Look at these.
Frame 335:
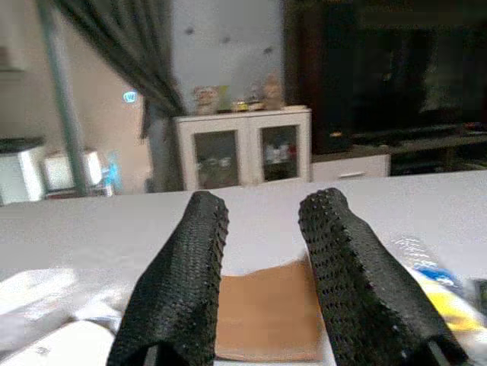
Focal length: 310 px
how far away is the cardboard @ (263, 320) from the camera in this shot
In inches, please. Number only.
13.2
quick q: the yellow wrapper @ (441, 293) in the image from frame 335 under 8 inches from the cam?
No.
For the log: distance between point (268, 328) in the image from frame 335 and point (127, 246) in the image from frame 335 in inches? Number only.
12.0
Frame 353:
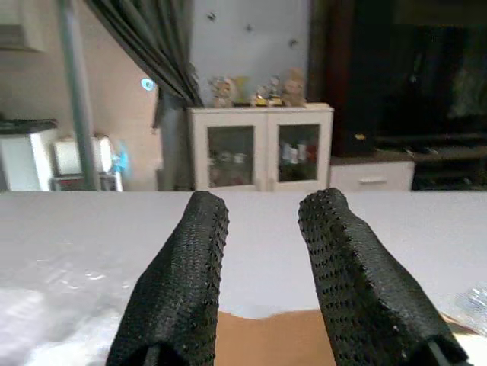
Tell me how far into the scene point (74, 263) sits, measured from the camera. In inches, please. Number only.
17.3
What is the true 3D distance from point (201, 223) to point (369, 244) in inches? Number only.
1.6
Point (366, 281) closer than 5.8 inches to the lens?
Yes.
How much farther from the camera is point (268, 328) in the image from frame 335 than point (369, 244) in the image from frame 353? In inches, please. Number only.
10.1
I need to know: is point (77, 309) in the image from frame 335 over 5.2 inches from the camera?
Yes.
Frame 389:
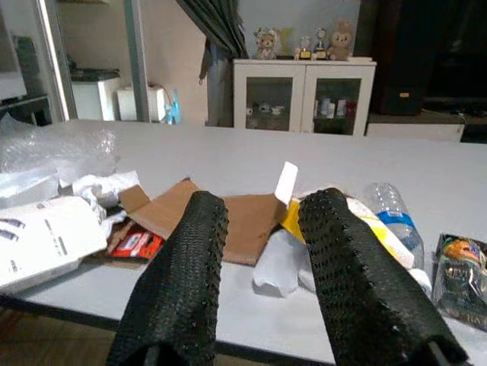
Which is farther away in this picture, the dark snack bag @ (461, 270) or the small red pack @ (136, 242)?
small red pack
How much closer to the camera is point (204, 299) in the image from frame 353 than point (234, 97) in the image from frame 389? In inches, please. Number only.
56.0
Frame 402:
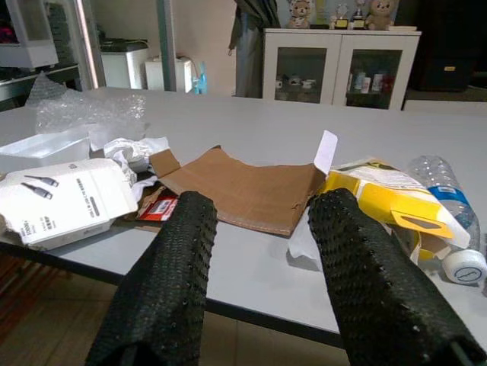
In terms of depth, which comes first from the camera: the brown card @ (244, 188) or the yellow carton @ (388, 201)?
yellow carton
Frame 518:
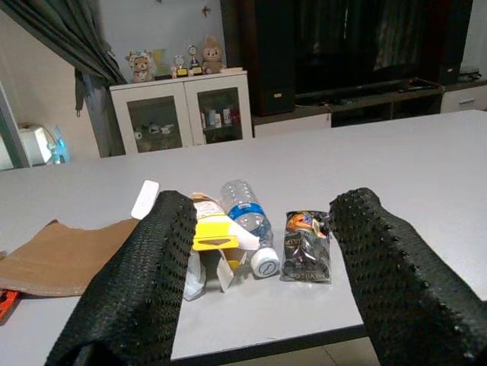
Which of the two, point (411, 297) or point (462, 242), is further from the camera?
point (462, 242)
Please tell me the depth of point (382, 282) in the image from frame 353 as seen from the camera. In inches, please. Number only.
2.4
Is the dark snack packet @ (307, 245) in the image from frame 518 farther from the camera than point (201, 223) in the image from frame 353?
Yes.
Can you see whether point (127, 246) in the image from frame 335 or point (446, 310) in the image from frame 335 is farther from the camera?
point (127, 246) in the image from frame 335
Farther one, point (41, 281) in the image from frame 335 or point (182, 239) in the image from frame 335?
point (41, 281) in the image from frame 335
